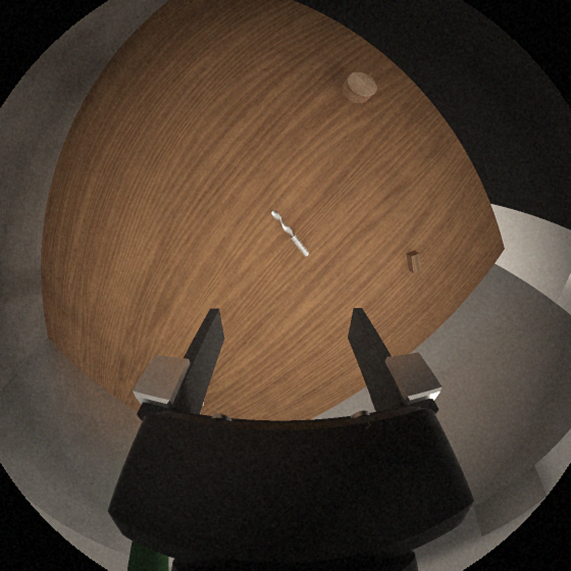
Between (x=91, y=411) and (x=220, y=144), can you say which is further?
(x=91, y=411)

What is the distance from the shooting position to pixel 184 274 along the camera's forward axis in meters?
0.328

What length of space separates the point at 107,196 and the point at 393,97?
1.677 ft

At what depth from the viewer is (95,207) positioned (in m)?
0.262

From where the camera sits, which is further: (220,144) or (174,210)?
(174,210)

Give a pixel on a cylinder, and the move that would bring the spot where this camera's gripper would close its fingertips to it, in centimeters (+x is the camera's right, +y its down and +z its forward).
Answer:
(359, 87), offset (9.9, -28.6, 6.8)

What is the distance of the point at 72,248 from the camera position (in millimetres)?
292

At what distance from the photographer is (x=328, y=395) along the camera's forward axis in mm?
477

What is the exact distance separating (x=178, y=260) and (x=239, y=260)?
0.347 ft

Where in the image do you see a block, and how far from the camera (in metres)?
(414, 261), 0.304 metres

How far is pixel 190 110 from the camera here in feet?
0.693

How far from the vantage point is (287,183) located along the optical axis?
0.885 feet

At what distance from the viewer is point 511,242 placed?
1.064 meters

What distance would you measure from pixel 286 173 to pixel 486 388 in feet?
1.958

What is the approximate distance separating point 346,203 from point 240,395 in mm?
487

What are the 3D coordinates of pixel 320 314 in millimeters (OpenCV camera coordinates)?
(63, 52, 365)

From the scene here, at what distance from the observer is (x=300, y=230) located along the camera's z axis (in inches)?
11.84

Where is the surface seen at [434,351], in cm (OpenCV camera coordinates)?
(41.8, 18.4, 46.0)

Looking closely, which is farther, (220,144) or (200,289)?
(200,289)
